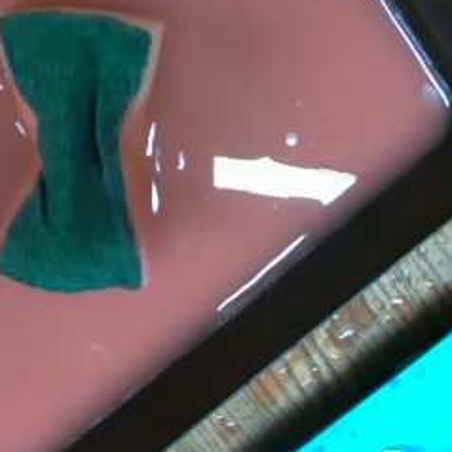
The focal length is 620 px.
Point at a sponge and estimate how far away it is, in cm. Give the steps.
Location: (76, 52)
Endpoints: (74, 291), (77, 10)
Size in pixels = √((77 - 74)² + (291 - 10)²) = 281 px
Real size ≈ 8.9 cm
Distance = focal length × real size / size in pixels = 620 × 8.9 / 281 = 19.6 cm
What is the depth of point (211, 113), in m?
0.22
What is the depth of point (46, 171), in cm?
19.4
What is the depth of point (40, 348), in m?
0.23
